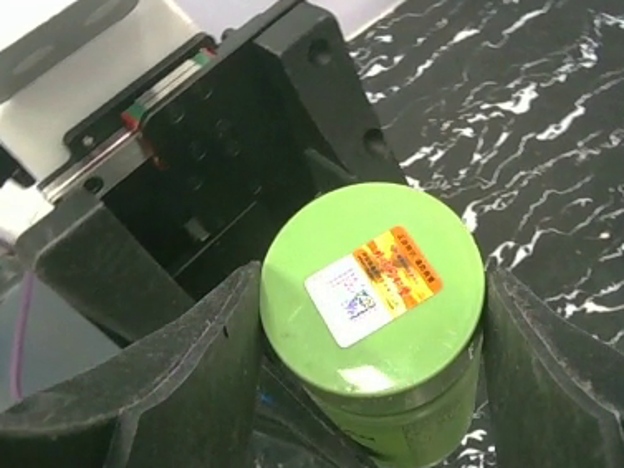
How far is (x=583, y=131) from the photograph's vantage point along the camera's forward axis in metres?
0.578

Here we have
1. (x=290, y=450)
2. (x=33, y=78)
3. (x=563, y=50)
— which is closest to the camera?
(x=33, y=78)

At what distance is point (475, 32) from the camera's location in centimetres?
69.9

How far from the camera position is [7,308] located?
2.798 ft

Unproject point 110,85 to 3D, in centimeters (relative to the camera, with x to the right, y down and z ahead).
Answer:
(-5.1, -3.8, 17.1)

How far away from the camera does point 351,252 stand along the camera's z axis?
14.3 cm

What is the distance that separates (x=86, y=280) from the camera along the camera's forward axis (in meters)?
0.159

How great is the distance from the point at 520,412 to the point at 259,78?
11.7 cm

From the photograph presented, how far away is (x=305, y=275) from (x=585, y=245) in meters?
0.449

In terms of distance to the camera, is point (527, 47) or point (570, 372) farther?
point (527, 47)

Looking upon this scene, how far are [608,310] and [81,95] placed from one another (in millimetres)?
449

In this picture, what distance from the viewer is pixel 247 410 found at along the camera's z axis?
0.131m

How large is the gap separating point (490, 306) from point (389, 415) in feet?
0.103

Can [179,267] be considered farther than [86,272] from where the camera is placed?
Yes

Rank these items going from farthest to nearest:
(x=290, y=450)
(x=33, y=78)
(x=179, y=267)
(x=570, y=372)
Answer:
(x=290, y=450) → (x=179, y=267) → (x=33, y=78) → (x=570, y=372)

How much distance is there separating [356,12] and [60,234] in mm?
746

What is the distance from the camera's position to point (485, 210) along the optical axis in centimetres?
59.0

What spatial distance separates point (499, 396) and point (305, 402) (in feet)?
0.224

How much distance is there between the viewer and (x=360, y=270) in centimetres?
14.1

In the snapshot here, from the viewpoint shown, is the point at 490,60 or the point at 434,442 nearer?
the point at 434,442

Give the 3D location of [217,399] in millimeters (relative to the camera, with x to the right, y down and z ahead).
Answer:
(-15, 27, 109)

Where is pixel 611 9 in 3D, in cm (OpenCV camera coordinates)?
(30.8, -23.2, 62.7)

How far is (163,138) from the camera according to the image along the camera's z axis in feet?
0.569
